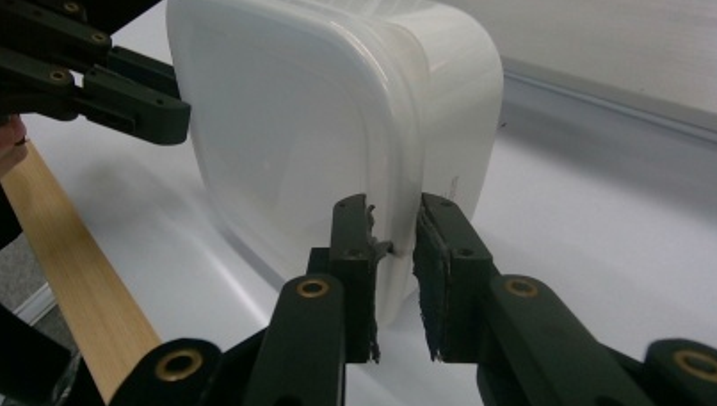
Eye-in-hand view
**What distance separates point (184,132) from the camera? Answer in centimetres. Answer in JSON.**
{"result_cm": 17.3}

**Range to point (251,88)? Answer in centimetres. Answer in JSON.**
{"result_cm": 14.5}

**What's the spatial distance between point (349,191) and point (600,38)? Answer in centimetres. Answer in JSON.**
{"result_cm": 18.5}

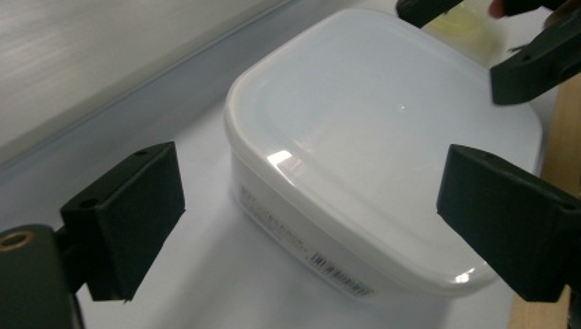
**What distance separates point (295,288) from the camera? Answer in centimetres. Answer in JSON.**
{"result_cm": 14.0}

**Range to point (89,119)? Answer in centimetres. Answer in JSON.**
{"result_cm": 16.5}

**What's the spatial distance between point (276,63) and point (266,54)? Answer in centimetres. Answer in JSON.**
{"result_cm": 11.0}

